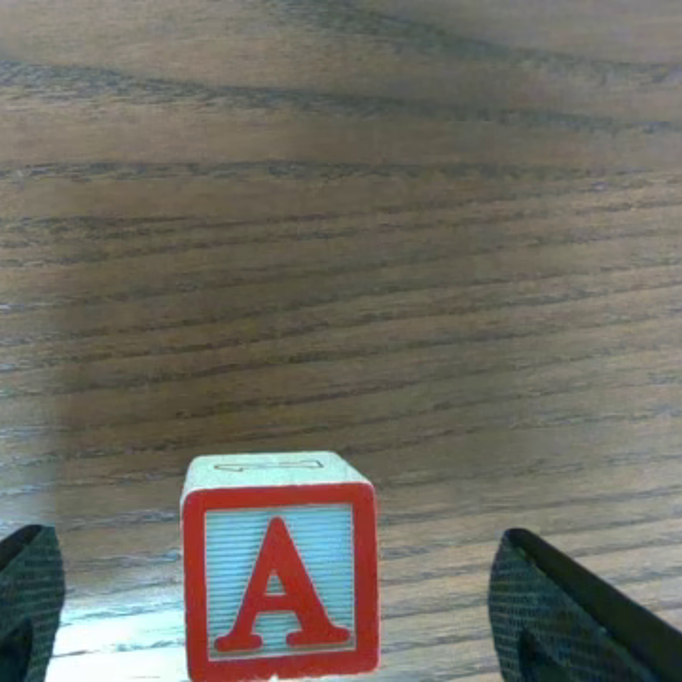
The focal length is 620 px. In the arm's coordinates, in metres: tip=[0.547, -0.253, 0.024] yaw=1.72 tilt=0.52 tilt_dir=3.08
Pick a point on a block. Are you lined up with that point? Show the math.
Block: pixel (277, 508)
Where the gripper would land: (266, 558)
Gap right in the picture ≈ 0.001 m
Gap up in the picture ≈ 0.009 m
Picture right, in the arm's axes = (cos(yaw), sin(yaw)) = (cos(1.72), sin(1.72)) = (-0.149, 0.989)
Picture up, in the arm's axes = (-sin(yaw), cos(yaw)) = (-0.989, -0.149)
Move = gap right × picture right + gap up × picture up = 0.001 × (-0.149, 0.989) + 0.009 × (-0.989, -0.149) = (-0.009, 0.000) m
Target = tip + move = (0.547, -0.253) + (-0.009, 0.000) = (0.538, -0.253) m
Length of the move = √((-0.009)² + 0.000²) = 0.009 m
Lined up (within 0.02 m)? 0.009 < 0.02, so yes
